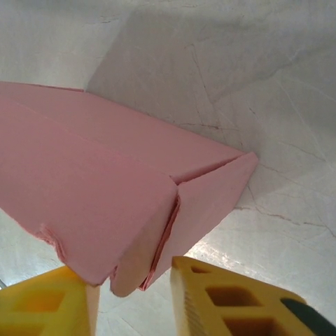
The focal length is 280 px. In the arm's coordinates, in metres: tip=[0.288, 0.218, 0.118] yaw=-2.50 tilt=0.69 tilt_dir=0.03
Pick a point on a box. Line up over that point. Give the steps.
Box: pixel (63, 168)
Where the gripper would land: (134, 272)
Offset right in the picture ≈ -0.026 m
Offset up in the picture ≈ 0.034 m
Picture right, in the arm's axes = (cos(yaw), sin(yaw)) = (cos(-2.50), sin(-2.50)) = (-0.801, -0.598)
Picture up, in the arm's axes = (-sin(yaw), cos(yaw)) = (0.598, -0.801)
Move = offset right × picture right + offset up × picture up = -0.026 × (-0.801, -0.598) + 0.034 × (0.598, -0.801) = (0.041, -0.012) m
New position = tip + move = (0.288, 0.218) + (0.041, -0.012) = (0.329, 0.206) m
Length of the move = √(0.041² + (-0.012)²) = 0.043 m
Already lined up (within 0.02 m)? 0.043 ≥ 0.02, so no
